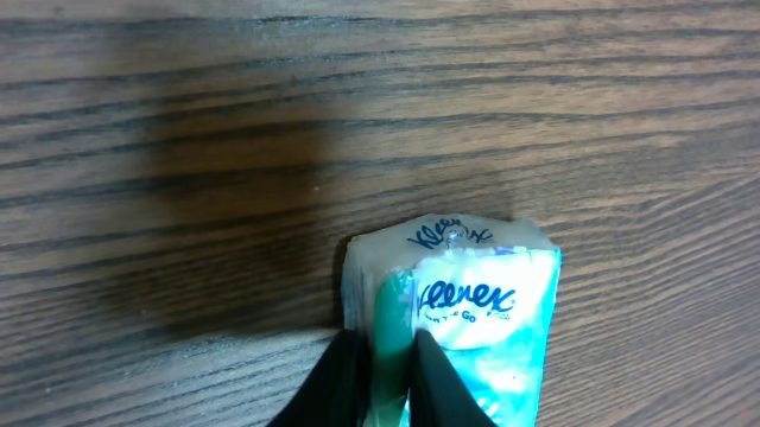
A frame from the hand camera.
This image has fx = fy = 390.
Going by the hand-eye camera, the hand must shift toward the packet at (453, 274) up.
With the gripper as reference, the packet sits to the right.
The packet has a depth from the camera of 88 millimeters.
